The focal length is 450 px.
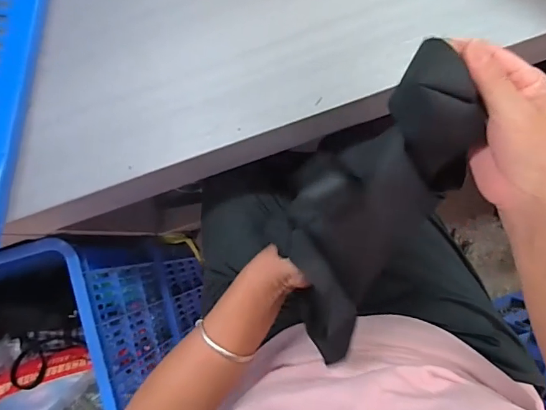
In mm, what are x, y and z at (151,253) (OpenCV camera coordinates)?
(-249, 100, 920)

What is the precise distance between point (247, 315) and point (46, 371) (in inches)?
23.88

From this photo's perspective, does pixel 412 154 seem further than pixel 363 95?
No

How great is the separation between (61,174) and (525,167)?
0.464 meters

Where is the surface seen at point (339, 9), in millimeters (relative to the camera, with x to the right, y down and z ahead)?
(74, -215, 492)

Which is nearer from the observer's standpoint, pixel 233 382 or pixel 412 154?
pixel 412 154

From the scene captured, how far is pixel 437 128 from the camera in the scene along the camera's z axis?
328 millimetres

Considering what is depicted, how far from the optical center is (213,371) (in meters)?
0.408

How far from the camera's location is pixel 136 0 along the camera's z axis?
20.05 inches

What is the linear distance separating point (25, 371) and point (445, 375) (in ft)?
2.561

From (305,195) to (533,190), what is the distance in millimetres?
165

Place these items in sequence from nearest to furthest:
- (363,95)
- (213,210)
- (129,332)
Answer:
(363,95) → (213,210) → (129,332)

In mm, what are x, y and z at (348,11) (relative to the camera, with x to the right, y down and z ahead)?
(83, -212, 490)

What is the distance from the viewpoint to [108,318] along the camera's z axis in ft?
2.337

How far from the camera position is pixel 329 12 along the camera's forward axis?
0.493 m

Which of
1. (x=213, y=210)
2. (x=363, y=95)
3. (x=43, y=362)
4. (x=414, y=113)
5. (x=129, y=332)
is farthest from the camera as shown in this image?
(x=43, y=362)

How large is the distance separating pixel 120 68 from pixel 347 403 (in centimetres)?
41.8

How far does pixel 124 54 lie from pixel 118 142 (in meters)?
0.100

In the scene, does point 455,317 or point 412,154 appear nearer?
point 412,154

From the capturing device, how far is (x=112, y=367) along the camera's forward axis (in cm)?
66.0

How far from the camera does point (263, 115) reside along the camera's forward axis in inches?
19.23

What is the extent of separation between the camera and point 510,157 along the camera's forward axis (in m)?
0.314

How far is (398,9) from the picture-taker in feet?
1.579
